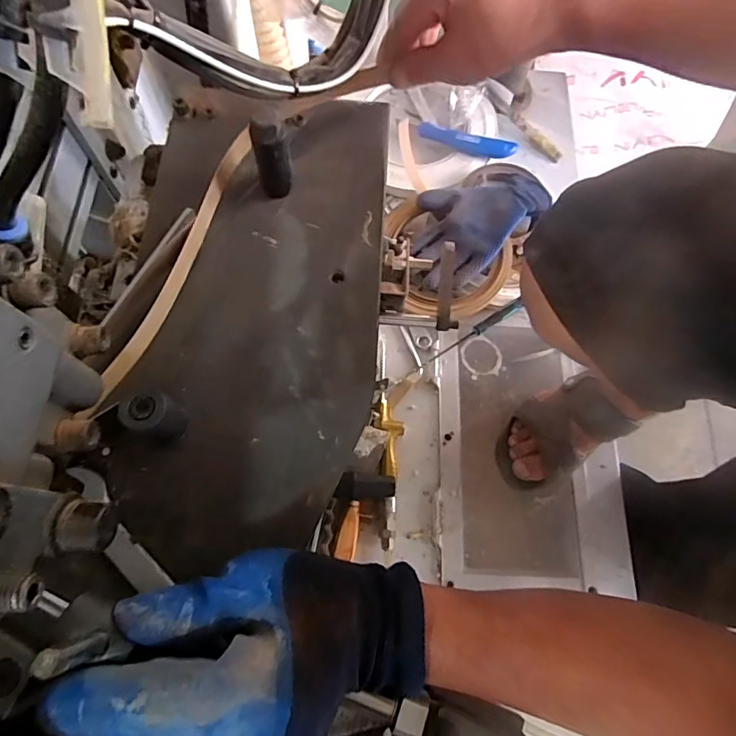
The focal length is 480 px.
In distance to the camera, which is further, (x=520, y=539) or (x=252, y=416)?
(x=520, y=539)

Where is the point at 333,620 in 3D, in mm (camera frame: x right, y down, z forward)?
(-16, 116, 218)

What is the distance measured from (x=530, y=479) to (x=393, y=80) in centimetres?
44.7

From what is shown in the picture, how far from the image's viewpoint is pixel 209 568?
258 millimetres

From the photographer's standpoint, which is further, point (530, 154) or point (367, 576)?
point (530, 154)

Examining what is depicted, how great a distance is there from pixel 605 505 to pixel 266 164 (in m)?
0.546

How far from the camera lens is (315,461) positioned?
0.288 meters

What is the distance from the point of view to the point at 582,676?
9.57 inches

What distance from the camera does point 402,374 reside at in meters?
0.633

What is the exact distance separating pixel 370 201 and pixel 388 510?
0.356 m

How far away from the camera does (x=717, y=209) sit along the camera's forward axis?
9.34 inches

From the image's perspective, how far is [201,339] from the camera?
1.007 ft

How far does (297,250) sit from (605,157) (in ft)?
2.562

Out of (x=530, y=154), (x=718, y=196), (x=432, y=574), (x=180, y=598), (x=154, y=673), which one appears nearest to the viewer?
(x=154, y=673)

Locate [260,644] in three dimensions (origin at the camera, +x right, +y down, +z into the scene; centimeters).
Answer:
(-4.5, 11.4, 19.5)

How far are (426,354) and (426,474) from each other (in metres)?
0.159

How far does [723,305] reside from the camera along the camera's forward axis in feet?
0.742

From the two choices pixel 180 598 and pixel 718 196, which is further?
pixel 718 196

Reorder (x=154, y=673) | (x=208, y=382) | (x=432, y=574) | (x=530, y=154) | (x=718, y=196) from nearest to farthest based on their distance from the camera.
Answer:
(x=154, y=673) → (x=718, y=196) → (x=208, y=382) → (x=432, y=574) → (x=530, y=154)

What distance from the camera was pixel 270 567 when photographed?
8.81 inches

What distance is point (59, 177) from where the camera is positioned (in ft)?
1.469

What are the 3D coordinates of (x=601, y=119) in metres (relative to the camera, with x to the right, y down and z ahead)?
(0.407, -0.433, 0.839)

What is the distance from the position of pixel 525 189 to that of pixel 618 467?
389 mm
